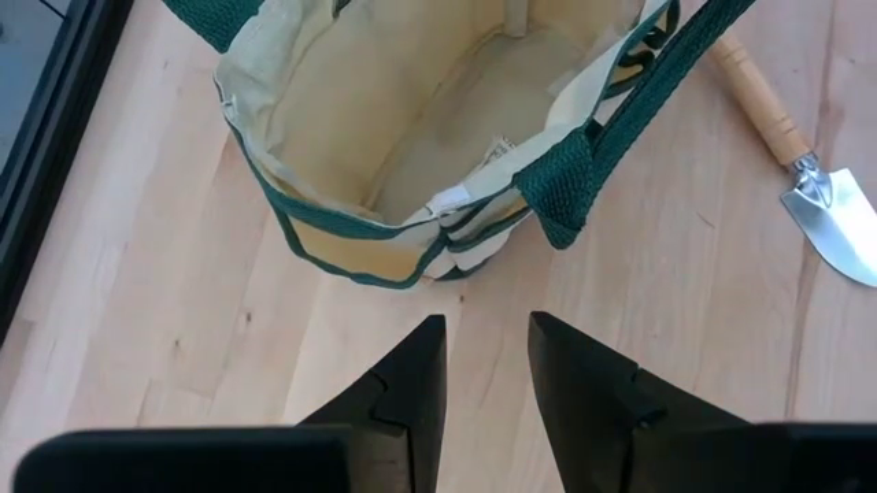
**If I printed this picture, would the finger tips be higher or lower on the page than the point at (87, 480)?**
Higher

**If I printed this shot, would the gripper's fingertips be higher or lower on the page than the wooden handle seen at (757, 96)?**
Lower

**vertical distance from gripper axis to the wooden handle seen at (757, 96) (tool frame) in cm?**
Up 5.3cm

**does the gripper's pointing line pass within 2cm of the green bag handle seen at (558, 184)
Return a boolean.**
False

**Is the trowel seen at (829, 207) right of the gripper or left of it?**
Right

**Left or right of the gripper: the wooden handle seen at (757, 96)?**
Right

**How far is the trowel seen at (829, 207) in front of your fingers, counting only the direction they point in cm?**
Approximately 15.3cm

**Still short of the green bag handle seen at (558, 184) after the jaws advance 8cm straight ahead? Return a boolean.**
False

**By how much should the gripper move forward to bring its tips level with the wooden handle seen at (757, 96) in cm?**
Approximately 17.9cm

